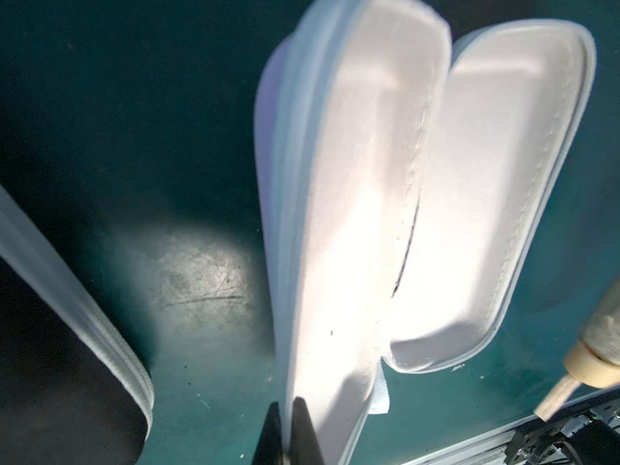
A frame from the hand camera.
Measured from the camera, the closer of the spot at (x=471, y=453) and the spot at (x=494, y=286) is the spot at (x=494, y=286).
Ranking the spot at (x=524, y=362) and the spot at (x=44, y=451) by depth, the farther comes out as the spot at (x=524, y=362).
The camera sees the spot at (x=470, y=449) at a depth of 0.33 m.
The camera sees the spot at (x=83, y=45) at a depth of 0.08 m.
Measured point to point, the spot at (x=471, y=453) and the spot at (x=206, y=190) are 0.43 m apart.
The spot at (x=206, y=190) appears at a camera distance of 0.12 m.
